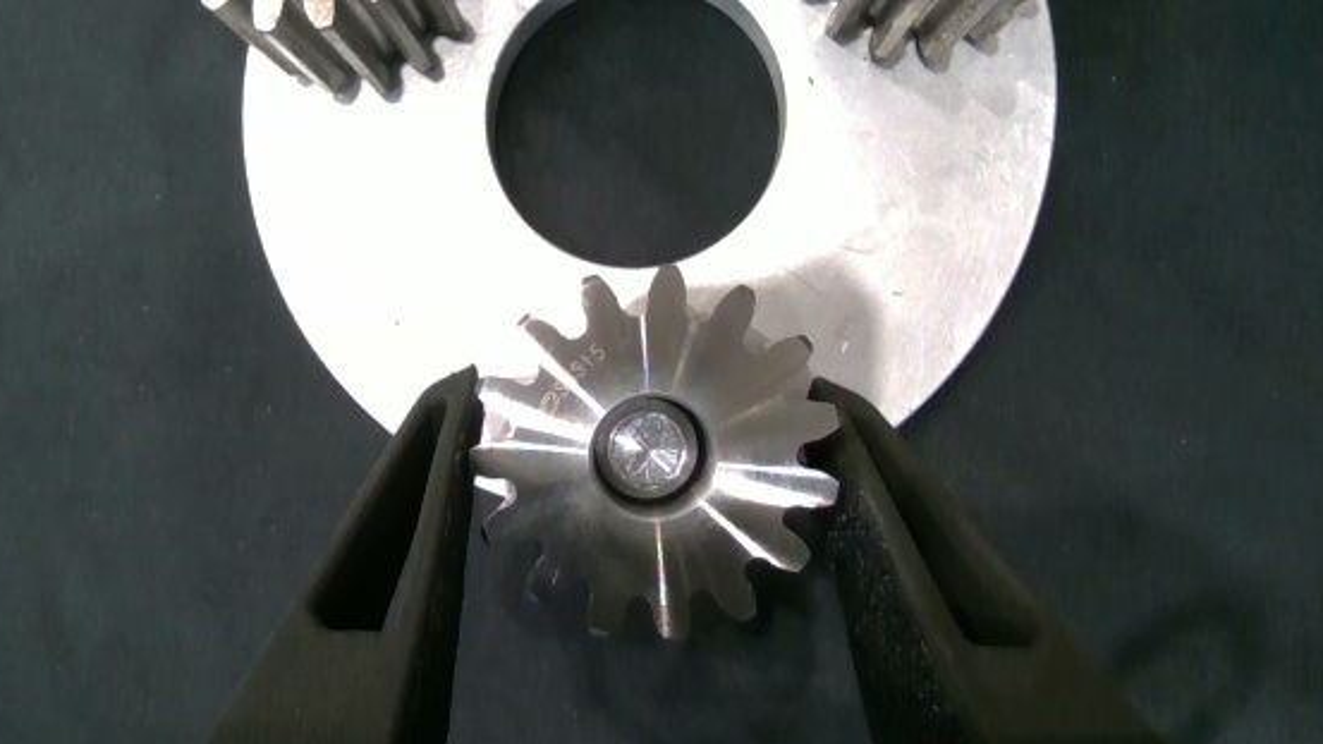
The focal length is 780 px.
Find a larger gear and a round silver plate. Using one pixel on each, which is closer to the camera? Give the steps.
Larger gear: at (654, 431), depth ≈ 10.0 cm
Round silver plate: at (876, 247), depth ≈ 12.8 cm
Compare the depths: 10.0 < 12.8
Answer: larger gear
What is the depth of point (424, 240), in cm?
13.5
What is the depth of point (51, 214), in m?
0.15
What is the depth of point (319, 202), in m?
0.14
